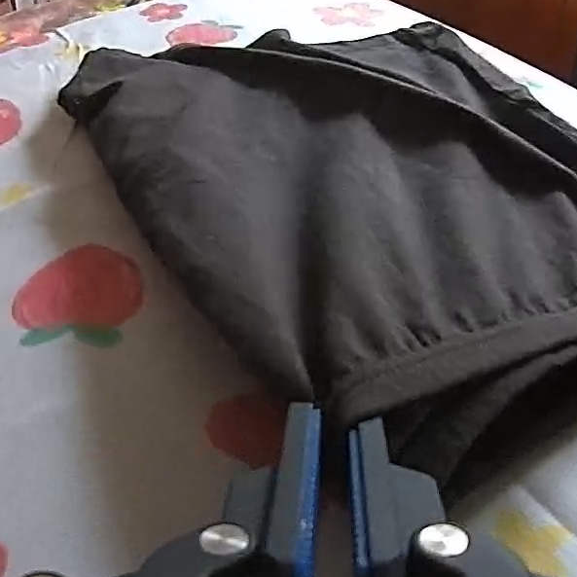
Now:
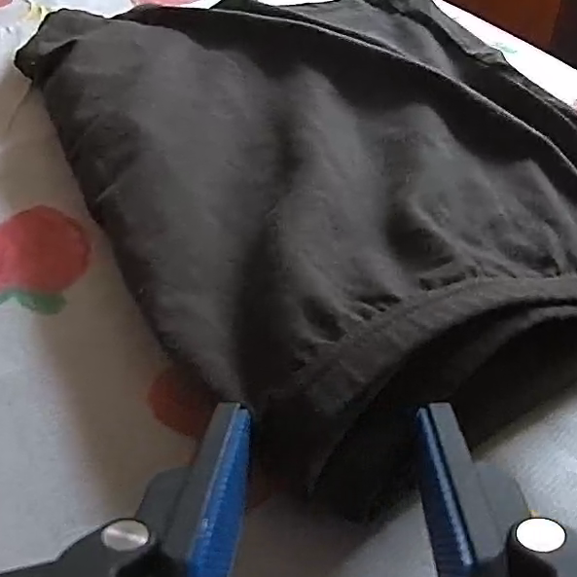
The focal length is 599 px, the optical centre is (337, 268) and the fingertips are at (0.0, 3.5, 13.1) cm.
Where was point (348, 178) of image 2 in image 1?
[389, 215]
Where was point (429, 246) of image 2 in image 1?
[467, 280]
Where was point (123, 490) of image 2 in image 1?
[182, 515]
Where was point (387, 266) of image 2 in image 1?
[428, 299]
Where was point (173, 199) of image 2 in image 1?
[223, 236]
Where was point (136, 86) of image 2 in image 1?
[181, 126]
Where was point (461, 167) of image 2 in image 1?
[495, 203]
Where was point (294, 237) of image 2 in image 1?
[340, 271]
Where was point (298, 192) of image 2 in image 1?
[342, 227]
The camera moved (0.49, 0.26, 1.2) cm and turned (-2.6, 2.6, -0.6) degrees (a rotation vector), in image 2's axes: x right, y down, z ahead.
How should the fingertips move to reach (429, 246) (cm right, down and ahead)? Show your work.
Same point in image 1: (467, 280)
Lens distortion: small
Without the rotation = (467, 280) rotated by (2.6, -2.6, 0.6) degrees = (439, 254)
Shift in x = 439 - 429 = 10 px
Pixels from centre = 439 - 337 = 102 px
Depth = (focal length × move right - pixels from centre × move ahead) / shift = (599 × 0.49 - 102 × 1.2) / 10 = (293.51 - 122.4) / 10 = 171.11 / 10 = 17.1 cm
Right of the camera = (x - centre x) × depth / focal length = (429 - 337) × 17.1 / 599 = 2.6 cm
Down from the camera = (y - centre y) × depth / focal length = (246 - 268) × 17.1 / 599 = -0.6 cm
Offset = (right, down, depth) - fingertips = (2.6, -0.6, 17.1) - (0.0, 3.5, 13.1) = (2.6, -4.1, 4.0) cm
If I closed now, would that point be between the fingertips? no
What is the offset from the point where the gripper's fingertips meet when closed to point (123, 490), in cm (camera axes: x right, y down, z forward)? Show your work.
Same point in image 1: (182, 515)
Lens distortion: too large to triangulate
Estimated depth ≈ 13.2 cm
Right of the camera ≈ -5.2 cm
Down from the camera ≈ 5.4 cm
Offset = (right, down, depth) - fingertips = (-5.2, 5.4, 13.2) - (0.0, 3.5, 13.1) = (-5.2, 1.9, 0.1) cm
If I closed now, would that point be between the fingertips? no
